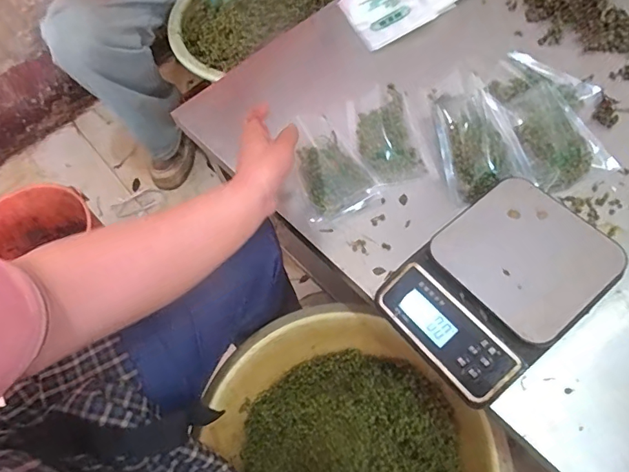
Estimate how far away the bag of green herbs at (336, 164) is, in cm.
56.8
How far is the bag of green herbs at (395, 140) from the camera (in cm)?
59.0
